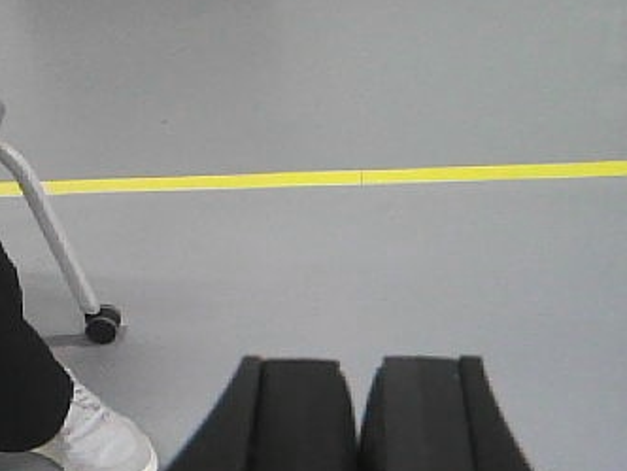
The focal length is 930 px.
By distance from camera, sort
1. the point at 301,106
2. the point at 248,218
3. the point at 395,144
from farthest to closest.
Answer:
1. the point at 301,106
2. the point at 395,144
3. the point at 248,218

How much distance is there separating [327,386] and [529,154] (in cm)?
181.8

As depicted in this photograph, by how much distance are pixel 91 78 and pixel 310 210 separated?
0.85 metres

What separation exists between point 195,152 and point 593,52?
1005mm

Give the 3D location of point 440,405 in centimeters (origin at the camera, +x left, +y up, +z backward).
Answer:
(-1.5, -2.0, -11.1)

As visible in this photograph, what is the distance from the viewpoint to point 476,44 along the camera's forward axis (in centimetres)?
232.5

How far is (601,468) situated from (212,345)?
0.61 meters

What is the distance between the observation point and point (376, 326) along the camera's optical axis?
4.861 ft

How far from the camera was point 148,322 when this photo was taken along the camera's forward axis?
5.053ft

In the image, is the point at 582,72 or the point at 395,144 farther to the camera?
the point at 582,72

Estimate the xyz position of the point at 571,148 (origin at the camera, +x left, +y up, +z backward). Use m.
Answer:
(-0.527, 0.177, -1.880)

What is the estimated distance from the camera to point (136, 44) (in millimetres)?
2481

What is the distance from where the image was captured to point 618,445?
1.25 m

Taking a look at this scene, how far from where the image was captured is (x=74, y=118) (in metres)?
2.16

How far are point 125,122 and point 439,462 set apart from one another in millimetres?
2086

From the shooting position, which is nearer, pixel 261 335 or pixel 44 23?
pixel 261 335

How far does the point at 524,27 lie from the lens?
2394mm

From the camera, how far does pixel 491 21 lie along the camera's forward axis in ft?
7.98

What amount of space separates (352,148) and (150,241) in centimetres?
47.7

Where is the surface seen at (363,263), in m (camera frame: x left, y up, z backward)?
(-0.087, -0.049, -1.617)

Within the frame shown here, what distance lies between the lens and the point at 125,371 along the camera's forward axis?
1.45 metres

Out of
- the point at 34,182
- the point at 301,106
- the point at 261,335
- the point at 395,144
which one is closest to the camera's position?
the point at 34,182

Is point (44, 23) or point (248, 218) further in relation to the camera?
point (44, 23)
